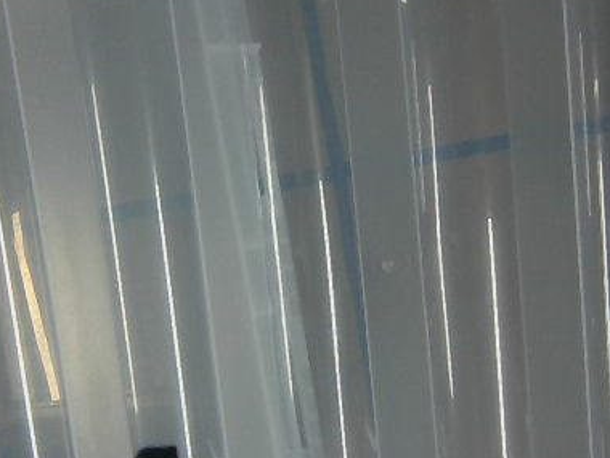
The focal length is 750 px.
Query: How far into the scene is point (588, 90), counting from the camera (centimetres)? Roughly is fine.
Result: 44 cm
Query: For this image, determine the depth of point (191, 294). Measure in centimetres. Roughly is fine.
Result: 47 cm
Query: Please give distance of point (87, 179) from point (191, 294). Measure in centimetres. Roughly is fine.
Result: 9 cm
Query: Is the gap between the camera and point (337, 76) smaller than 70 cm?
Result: yep
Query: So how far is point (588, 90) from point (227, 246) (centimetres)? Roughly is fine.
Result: 24 cm
